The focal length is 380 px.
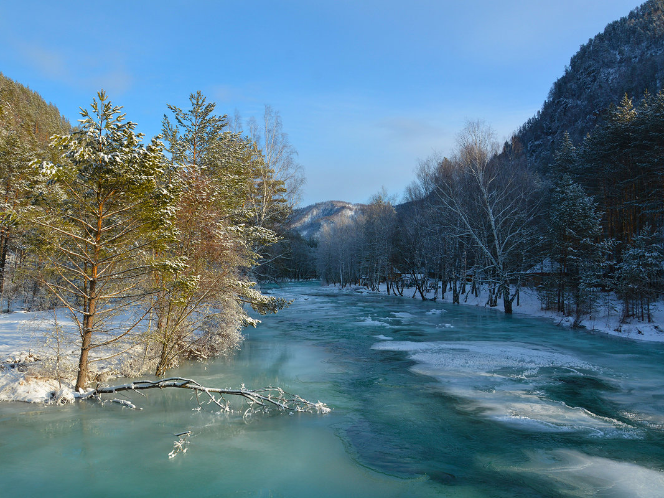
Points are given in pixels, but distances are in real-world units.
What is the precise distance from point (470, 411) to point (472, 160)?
2430cm

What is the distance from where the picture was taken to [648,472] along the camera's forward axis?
6255 mm

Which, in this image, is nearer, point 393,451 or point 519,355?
point 393,451

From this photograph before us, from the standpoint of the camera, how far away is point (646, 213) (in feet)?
95.9

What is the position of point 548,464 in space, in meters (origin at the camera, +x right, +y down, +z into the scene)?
(3.58, 3.57, 6.51)

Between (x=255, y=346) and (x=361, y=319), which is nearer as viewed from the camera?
(x=255, y=346)

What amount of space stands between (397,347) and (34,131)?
6454 cm

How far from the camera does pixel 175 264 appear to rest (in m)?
9.00

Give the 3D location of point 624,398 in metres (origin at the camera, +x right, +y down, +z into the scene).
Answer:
(7.49, 3.84, 10.14)

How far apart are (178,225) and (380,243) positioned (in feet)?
156

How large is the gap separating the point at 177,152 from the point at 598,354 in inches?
761

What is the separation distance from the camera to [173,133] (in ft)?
58.0

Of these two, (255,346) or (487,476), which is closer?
(487,476)

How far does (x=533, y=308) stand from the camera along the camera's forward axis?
3183 cm

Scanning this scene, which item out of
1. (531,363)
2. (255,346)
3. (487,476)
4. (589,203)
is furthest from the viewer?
(589,203)

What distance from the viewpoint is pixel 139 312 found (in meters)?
12.2

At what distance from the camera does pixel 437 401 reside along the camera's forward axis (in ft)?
32.2

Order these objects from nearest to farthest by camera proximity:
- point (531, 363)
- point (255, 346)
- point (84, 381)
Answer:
point (84, 381)
point (531, 363)
point (255, 346)

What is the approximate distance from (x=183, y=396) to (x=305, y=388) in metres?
3.32

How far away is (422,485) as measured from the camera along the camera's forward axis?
590 cm

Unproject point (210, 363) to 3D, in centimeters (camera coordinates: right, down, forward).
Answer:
(-440, 413, 1379)

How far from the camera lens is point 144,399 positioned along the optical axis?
9.78 m

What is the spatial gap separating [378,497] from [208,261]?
28.6ft
